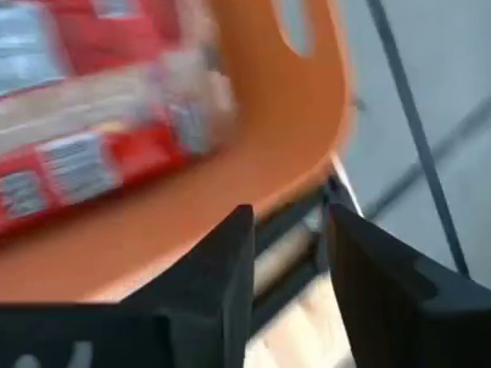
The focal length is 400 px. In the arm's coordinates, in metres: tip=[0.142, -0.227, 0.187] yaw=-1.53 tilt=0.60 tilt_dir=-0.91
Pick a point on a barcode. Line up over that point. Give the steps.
Barcode: at (82, 173)
Spot straight below the gripper: (146, 175)
Error right in the picture ≈ -0.039 m
Error up in the picture ≈ 0.003 m
Picture right, in the arm's axes = (cos(yaw), sin(yaw)) = (cos(-1.53), sin(-1.53)) = (0.041, -0.999)
Picture up, in the arm's axes = (-sin(yaw), cos(yaw)) = (0.999, 0.041)
Move = error right × picture right + error up × picture up = -0.039 × (0.041, -0.999) + 0.003 × (0.999, 0.041) = (0.001, 0.039) m
New position = tip + move = (0.142, -0.227) + (0.001, 0.039) = (0.143, -0.188) m
Length of the move = √(0.001² + 0.039²) = 0.039 m
Lined up already (within 0.02 m)? 0.039 ≥ 0.02, so no
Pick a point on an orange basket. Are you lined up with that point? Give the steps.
Orange basket: at (87, 258)
Spot straight below the gripper: (146, 175)
Error right in the picture ≈ -0.041 m
Error up in the picture ≈ -0.037 m
Picture right, in the arm's axes = (cos(yaw), sin(yaw)) = (cos(-1.53), sin(-1.53)) = (0.041, -0.999)
Picture up, in the arm's axes = (-sin(yaw), cos(yaw)) = (0.999, 0.041)
Move = error right × picture right + error up × picture up = -0.041 × (0.041, -0.999) + (-0.037) × (0.999, 0.041) = (-0.039, 0.039) m
New position = tip + move = (0.142, -0.227) + (-0.039, 0.039) = (0.103, -0.188) m
Length of the move = √((-0.039)² + 0.039²) = 0.055 m
Lined up (within 0.02 m)? 0.055 ≥ 0.02, so no
